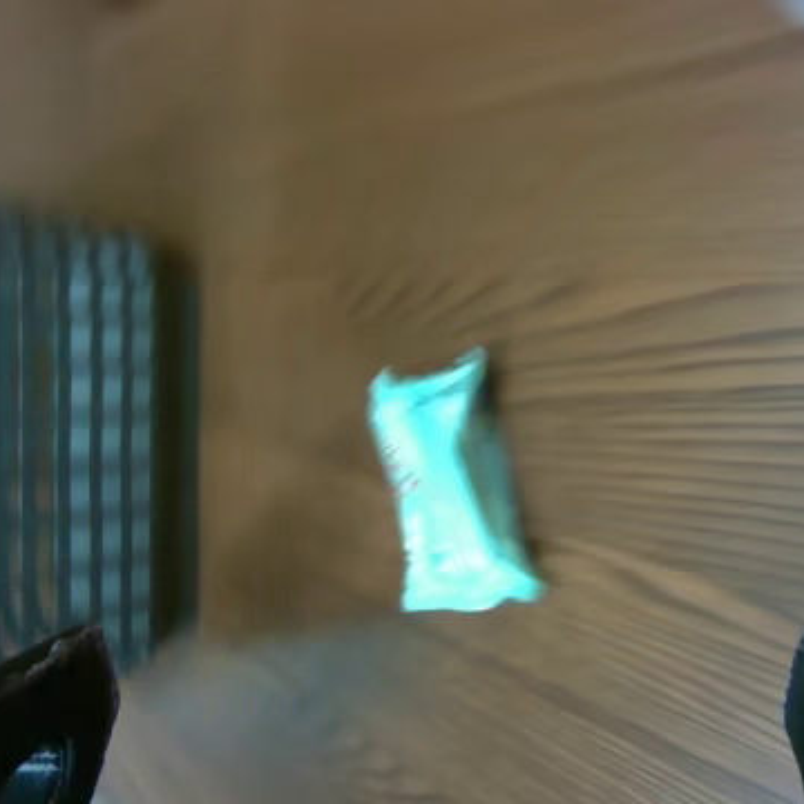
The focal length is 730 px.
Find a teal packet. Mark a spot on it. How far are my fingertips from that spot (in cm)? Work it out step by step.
Where the fingertips would meet: at (445, 665), depth ≈ 9.5 cm
Teal packet: at (436, 432), depth ≈ 34.8 cm
Forward = object depth - fingertip depth = 34.8 - 9.5 = 25.3 cm
Right of the fingertips ≈ -0.5 cm
Down from the fingertips ≈ -1.9 cm
Distance = sqrt(forward^2 + right^2 + down^2) = sqrt(25.3^2 + (-0.5)^2 + (-1.9)^2) = 25.4 cm
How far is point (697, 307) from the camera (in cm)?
29.1
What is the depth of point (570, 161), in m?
0.333
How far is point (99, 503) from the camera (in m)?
0.519
